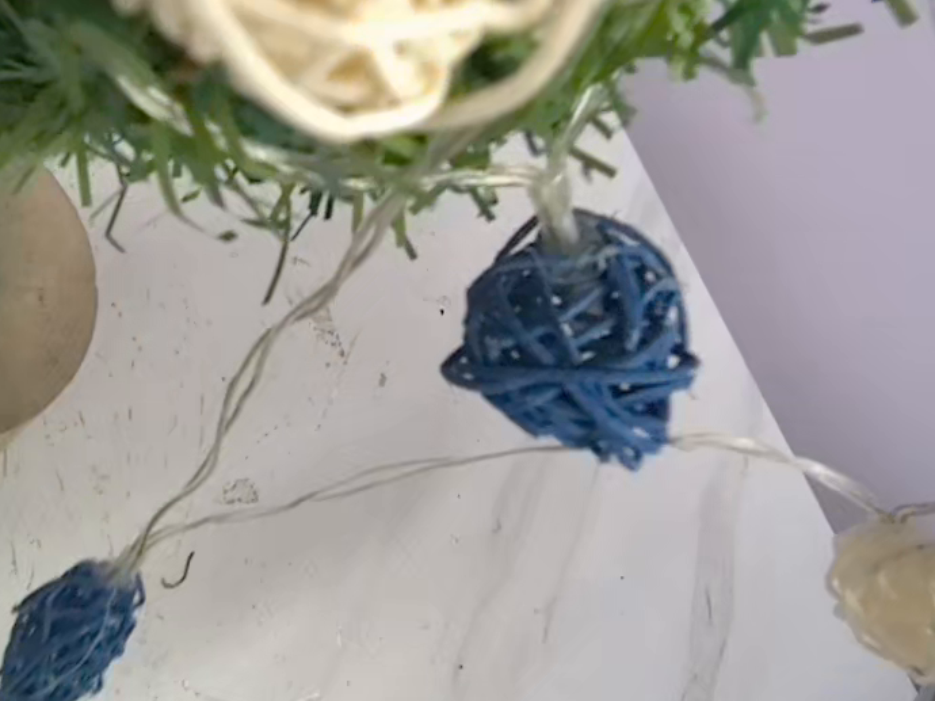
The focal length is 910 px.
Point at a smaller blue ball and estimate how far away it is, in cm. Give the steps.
Position in the image: (73, 620)
Edges: (15, 607), (105, 670)
Size in pixels = sqrt((105 - 15)^2 + (670 - 607)^2) = 110 px
Physical size ≈ 2.3 cm
Depth = focal length * physical size / size in pixels = 910 * 2.3 / 110 = 19.0 cm
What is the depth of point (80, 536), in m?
0.28
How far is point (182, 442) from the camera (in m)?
0.32
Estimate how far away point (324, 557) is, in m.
0.34
